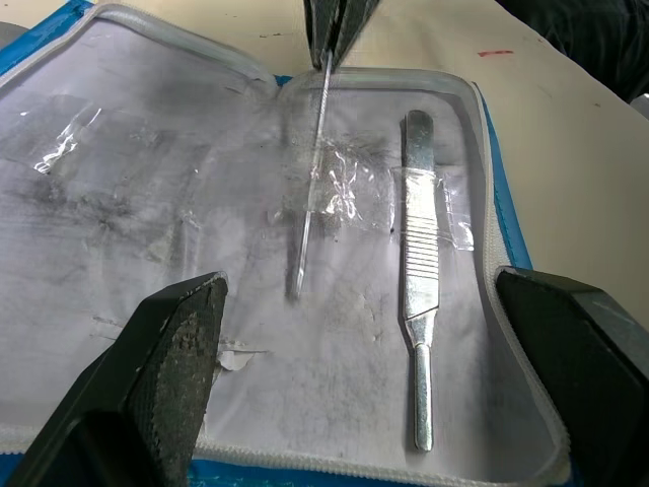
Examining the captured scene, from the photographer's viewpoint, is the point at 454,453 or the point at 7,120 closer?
the point at 454,453

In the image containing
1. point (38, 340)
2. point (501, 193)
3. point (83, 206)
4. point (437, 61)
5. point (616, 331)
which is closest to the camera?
point (616, 331)

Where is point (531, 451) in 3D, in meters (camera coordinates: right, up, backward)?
(0.039, -0.040, -0.075)

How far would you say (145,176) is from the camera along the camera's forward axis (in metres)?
0.120

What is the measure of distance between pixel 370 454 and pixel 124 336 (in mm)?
50

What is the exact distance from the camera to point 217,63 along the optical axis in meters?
0.175

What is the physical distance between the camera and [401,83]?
172mm

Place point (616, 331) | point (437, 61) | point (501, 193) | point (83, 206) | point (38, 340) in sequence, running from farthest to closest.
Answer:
point (437, 61)
point (501, 193)
point (83, 206)
point (38, 340)
point (616, 331)

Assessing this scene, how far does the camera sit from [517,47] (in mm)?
221

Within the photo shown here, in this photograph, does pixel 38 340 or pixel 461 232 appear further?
pixel 461 232

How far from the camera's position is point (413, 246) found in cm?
11.1

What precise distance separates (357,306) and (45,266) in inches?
3.04

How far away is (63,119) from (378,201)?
4.24 inches

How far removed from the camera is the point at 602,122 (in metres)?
0.168

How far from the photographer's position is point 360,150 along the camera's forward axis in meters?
0.140

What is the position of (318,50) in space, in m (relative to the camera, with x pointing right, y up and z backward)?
(-0.003, 0.067, -0.137)

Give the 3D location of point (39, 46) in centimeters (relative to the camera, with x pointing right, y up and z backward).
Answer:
(-11.0, 7.5, -14.9)

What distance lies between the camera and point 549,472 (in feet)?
0.227

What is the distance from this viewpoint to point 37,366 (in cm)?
8.1

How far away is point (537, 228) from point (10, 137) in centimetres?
16.7

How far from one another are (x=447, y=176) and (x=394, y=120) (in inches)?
1.41

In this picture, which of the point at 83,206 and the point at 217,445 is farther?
the point at 83,206
